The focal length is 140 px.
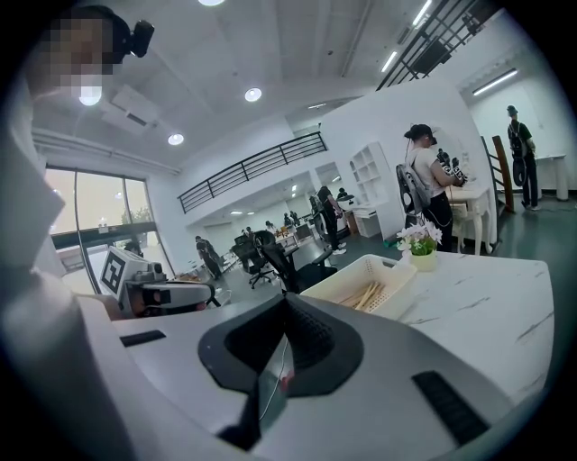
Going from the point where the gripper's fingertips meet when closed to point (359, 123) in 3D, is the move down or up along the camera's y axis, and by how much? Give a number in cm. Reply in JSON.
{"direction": "up", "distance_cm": 227.5}

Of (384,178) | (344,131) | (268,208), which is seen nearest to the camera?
(384,178)

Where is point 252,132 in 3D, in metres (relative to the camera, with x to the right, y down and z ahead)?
(-1.287, -3.588, 4.388)

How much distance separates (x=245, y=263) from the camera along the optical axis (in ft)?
8.807

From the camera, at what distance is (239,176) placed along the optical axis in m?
4.583

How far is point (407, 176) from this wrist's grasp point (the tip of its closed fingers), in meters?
1.367

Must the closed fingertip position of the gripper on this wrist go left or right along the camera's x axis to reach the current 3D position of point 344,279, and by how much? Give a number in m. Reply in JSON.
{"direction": "right", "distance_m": 0.252}

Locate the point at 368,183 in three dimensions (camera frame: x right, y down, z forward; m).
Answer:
(1.871, -1.053, 2.792)

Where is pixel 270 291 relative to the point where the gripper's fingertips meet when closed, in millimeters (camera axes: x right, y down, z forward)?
(-298, 1114, 2279)

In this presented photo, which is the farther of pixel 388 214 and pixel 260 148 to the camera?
pixel 260 148

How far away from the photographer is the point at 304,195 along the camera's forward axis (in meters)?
5.534

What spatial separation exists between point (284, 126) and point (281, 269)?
17.165ft

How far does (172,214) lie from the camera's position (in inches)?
167.14

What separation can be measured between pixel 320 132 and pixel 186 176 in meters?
5.496

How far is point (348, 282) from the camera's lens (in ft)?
1.760

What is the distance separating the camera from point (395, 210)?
2.208 meters

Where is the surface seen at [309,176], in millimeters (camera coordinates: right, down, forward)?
(832, -1933, 4853)

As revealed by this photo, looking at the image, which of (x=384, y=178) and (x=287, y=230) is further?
(x=287, y=230)

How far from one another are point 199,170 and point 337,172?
531.3 cm

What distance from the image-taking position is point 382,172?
216.8 centimetres

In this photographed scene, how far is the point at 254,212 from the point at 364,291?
18.326 feet

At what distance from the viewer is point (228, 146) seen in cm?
444.6

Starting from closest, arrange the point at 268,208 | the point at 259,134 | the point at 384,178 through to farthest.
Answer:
the point at 384,178 → the point at 259,134 → the point at 268,208

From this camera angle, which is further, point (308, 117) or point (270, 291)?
point (308, 117)

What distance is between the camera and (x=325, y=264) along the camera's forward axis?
262.9cm

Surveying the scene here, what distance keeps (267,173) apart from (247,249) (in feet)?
9.940

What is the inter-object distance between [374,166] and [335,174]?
2561 mm
